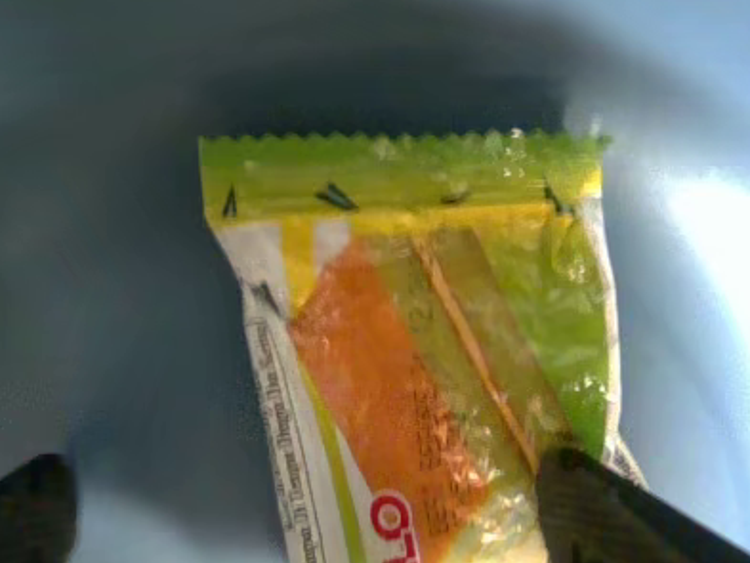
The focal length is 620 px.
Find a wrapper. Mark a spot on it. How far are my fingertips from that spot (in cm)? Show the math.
Where the fingertips would meet: at (295, 486), depth ≈ 9.5 cm
Wrapper: at (415, 247), depth ≈ 8.4 cm
Ahead = object depth - fingertip depth = 8.4 - 9.5 = -1.1 cm
Right of the fingertips ≈ 1.6 cm
Down from the fingertips ≈ -3.6 cm
Straight-line distance = √(ahead² + right² + down²) = √((-1.1)² + 1.6² + (-3.6)²) = 4.1 cm
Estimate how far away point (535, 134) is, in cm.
8.6
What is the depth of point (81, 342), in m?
0.098
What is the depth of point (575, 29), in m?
0.092
